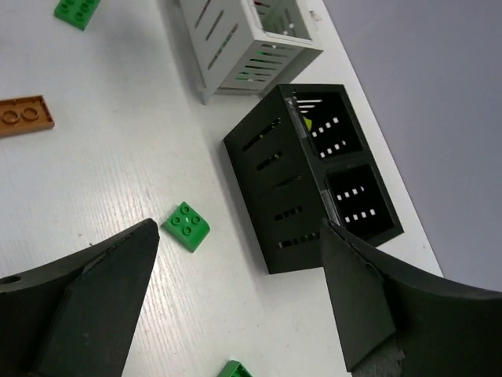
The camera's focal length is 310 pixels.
> In this wrist-cam shot, is the small square green lego at (185, 224) on the left or the right side of the fingers? Tell me briefly.
Left, as far as I can tell.
> Quick check: the white box at (253, 45) or the black container at (306, 168), which is closer to the claw? Tell me briefly.
Looks like the black container.
> how far forward must the claw go to be level with the small square green lego at (185, 224)
(Unit: inches) Tell me briefly.
4.0 inches along the approach axis.
